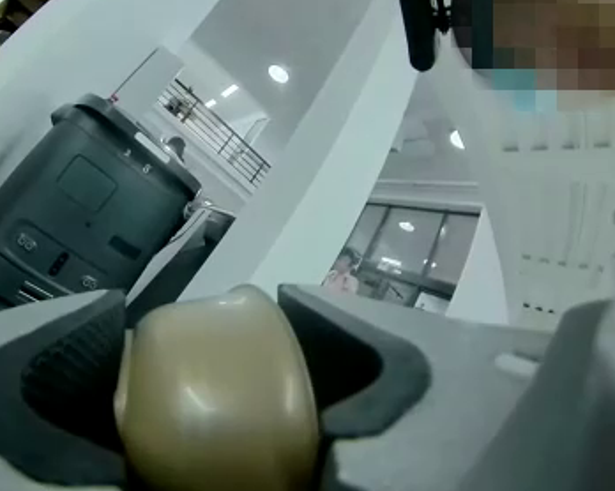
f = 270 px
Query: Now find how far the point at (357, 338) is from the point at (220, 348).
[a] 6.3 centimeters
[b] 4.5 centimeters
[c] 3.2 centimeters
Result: b
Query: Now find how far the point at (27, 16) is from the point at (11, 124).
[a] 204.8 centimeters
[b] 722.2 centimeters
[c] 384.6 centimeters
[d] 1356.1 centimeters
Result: a
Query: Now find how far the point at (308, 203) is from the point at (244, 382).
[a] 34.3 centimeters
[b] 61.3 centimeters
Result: b
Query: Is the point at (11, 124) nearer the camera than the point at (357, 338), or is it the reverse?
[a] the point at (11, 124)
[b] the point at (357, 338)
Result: b
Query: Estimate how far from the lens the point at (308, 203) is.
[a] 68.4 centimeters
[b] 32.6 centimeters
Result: a
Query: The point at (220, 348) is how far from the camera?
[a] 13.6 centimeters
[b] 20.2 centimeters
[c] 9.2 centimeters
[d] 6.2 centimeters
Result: c
